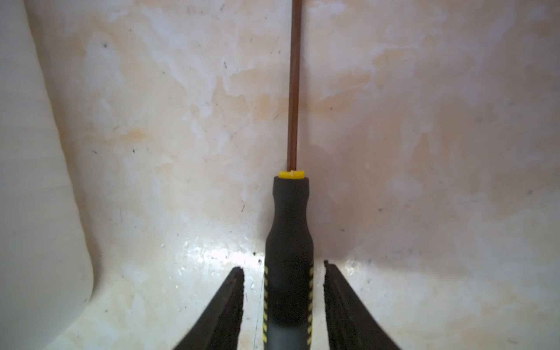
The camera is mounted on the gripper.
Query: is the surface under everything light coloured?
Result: yes, it's light
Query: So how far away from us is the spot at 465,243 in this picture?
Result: 0.098 meters.
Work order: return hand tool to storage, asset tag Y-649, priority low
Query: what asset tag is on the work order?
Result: Y-649
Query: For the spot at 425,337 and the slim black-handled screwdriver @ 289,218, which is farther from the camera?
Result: The spot at 425,337.
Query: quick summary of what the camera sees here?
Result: A screwdriver with a black and yellow handle lies on a pale marbled surface between two dark gripper fingers, with a smooth white object at the left edge.
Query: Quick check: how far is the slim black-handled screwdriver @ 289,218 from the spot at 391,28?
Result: 0.092 meters.
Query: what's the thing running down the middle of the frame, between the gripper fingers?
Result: a screwdriver
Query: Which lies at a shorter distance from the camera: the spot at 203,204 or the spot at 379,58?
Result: The spot at 379,58.
